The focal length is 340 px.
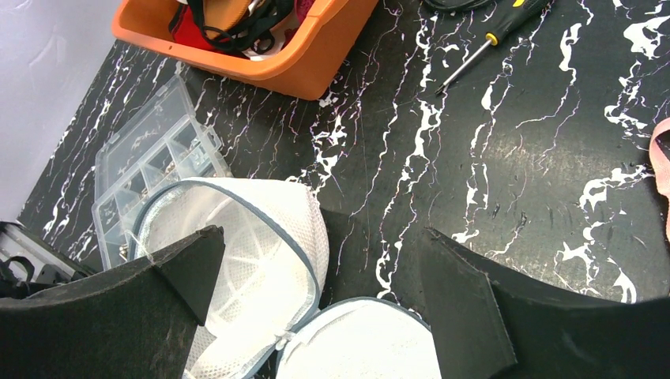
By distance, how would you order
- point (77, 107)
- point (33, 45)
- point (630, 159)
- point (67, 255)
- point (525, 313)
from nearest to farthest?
point (525, 313) < point (630, 159) < point (67, 255) < point (33, 45) < point (77, 107)

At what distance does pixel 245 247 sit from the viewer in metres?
0.333

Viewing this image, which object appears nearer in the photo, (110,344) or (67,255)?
(110,344)

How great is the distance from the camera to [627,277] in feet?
0.800

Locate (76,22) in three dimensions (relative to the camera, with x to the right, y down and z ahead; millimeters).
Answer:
(-509, -335, 665)

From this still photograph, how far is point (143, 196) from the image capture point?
479 mm

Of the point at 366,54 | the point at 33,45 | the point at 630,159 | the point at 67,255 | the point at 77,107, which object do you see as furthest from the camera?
the point at 77,107

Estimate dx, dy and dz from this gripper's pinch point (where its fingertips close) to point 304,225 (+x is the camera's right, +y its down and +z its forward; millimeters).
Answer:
(-17, 8, 127)

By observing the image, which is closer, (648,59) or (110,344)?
(110,344)

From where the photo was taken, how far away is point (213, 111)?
50.1 centimetres

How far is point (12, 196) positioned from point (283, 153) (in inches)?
23.26

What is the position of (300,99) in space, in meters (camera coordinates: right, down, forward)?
(-0.044, -0.119, 0.435)

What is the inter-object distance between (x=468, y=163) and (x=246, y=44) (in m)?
0.285

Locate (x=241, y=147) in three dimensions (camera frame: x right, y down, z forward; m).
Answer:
(-0.124, -0.060, 0.451)

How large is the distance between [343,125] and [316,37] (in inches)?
3.90

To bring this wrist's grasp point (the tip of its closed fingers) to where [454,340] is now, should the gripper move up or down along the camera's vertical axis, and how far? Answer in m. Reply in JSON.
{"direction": "down", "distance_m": 0.028}

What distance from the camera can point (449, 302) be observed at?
0.109 m

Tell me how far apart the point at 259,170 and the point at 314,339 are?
21.2 centimetres

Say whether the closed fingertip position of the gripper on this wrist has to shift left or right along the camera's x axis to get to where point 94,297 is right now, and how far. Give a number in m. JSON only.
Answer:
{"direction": "left", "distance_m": 0.042}

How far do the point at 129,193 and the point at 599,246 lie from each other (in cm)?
53.6

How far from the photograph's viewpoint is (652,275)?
23.9 centimetres

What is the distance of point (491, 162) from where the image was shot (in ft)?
1.021

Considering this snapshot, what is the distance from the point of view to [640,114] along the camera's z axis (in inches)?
10.78

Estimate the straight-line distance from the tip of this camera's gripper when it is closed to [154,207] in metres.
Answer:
0.165

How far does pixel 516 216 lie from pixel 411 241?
3.59 inches

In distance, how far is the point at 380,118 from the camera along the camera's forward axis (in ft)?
1.237

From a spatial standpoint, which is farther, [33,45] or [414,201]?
[33,45]
